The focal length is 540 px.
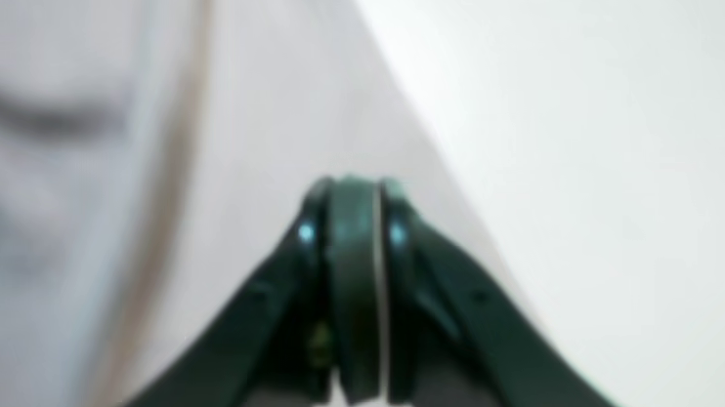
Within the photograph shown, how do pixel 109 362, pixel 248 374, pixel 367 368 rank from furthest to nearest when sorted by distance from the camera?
1. pixel 109 362
2. pixel 367 368
3. pixel 248 374

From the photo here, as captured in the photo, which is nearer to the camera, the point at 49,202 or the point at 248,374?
the point at 248,374

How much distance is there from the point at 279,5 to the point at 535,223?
13.4 centimetres

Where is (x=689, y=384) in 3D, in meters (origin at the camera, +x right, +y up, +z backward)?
(0.117, -0.065, -0.184)

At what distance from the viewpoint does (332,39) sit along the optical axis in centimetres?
22.2

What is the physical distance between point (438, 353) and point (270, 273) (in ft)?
0.10

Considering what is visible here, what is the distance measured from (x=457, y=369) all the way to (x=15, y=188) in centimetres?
19.7

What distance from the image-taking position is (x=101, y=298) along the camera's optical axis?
0.19m

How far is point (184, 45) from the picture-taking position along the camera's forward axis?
0.22m

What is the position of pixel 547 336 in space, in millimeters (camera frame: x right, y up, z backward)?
(67, -48, -188)

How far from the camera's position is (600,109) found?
0.21 m

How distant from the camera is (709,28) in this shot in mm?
225

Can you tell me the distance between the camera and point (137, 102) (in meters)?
0.21

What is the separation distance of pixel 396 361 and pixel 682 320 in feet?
0.48

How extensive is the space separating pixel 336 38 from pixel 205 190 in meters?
0.08

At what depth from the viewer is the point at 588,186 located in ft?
0.67

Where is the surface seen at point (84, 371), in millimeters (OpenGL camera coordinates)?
(-99, -60, -188)

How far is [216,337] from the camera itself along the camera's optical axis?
0.07 m

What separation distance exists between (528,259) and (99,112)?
17.3cm

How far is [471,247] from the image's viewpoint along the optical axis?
19.8 cm

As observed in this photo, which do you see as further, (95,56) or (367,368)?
(95,56)

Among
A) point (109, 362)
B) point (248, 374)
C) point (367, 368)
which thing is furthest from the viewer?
point (109, 362)

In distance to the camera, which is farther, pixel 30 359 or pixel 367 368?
pixel 30 359
